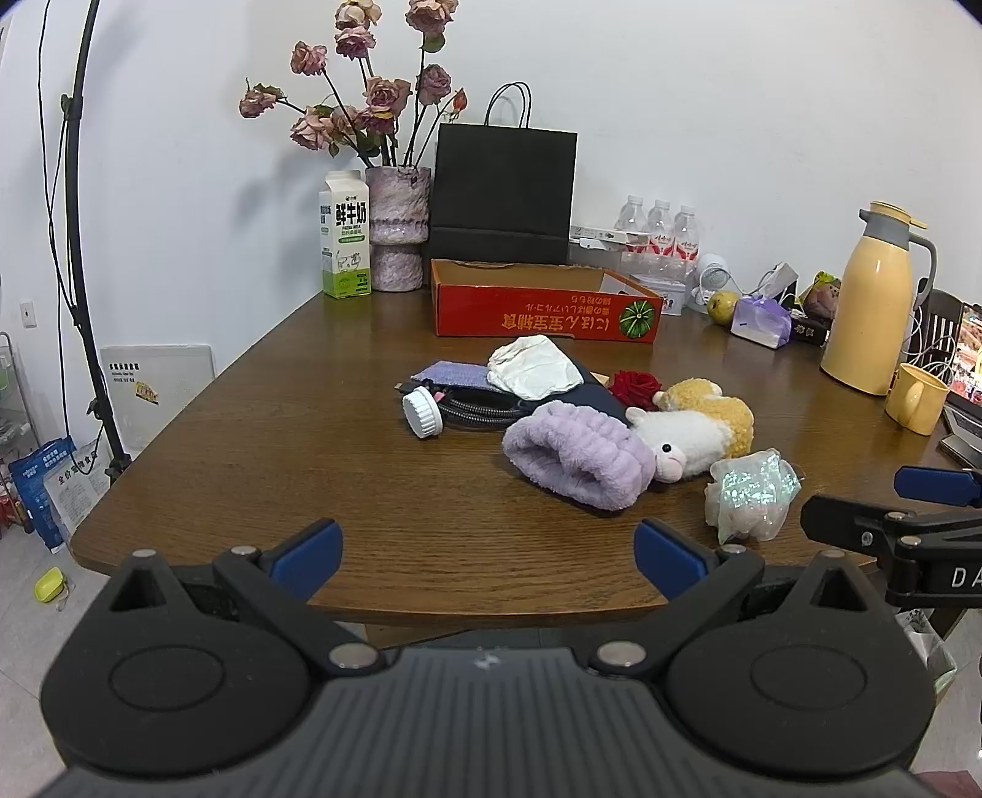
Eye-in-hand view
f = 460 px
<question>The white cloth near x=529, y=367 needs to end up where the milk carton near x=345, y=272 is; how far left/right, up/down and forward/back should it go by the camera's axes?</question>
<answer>left: 292 mm; up: 206 mm; forward: 352 mm</answer>
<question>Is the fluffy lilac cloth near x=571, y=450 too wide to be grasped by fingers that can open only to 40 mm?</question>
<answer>yes</answer>
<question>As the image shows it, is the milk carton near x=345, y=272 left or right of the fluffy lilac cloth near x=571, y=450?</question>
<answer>left</answer>
